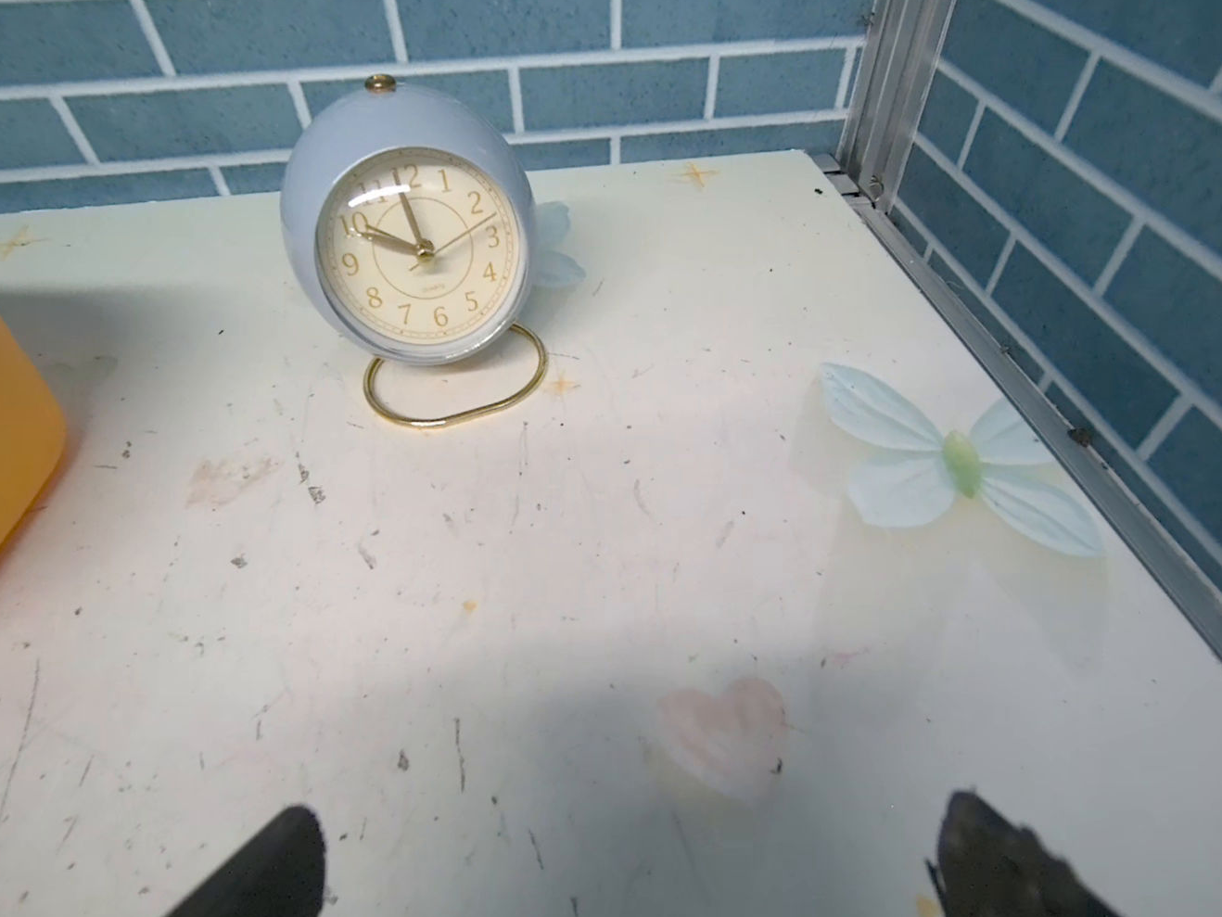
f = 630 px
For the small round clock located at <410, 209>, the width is 84 mm.
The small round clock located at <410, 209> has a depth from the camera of 213 mm.
